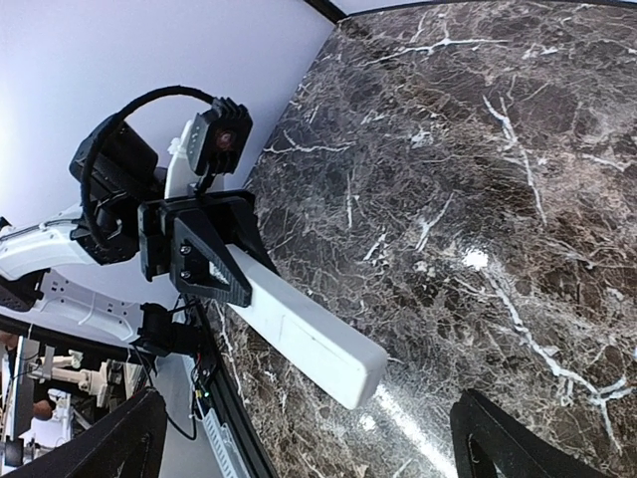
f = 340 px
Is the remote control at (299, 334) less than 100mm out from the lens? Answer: No
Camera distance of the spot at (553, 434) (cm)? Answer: 18cm
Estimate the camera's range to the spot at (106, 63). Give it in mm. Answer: 530mm
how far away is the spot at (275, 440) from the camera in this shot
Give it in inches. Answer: 16in
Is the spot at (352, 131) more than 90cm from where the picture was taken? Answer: No
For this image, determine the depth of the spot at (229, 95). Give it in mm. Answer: 674mm
